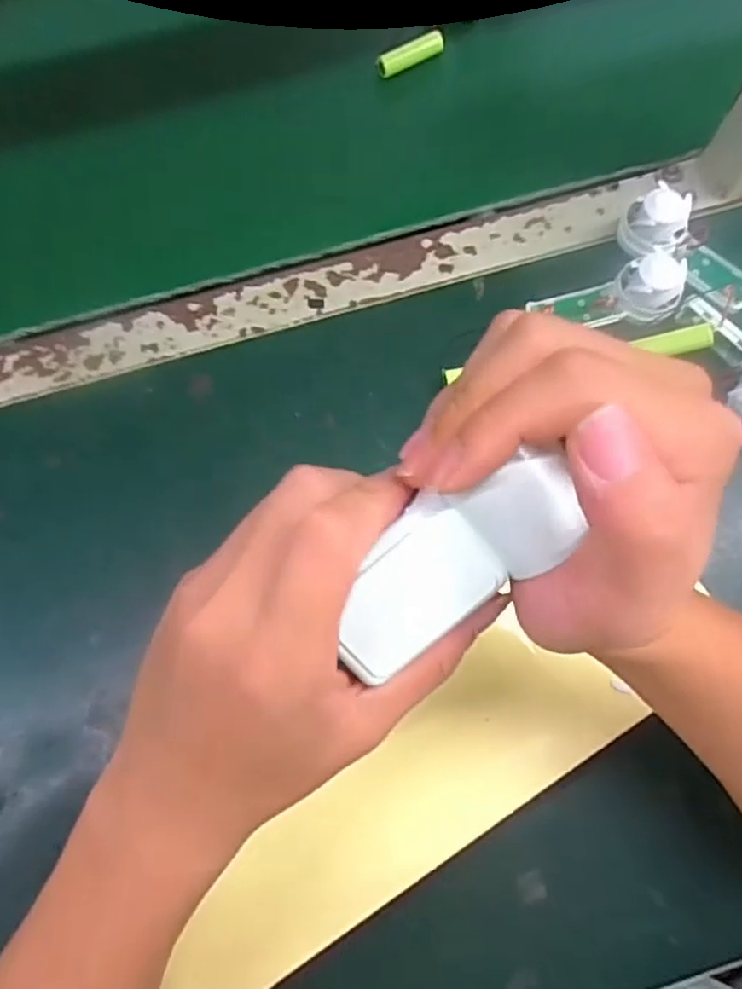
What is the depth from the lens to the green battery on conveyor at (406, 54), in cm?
48.8
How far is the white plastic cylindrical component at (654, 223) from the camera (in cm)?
41.9
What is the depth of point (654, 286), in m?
0.393
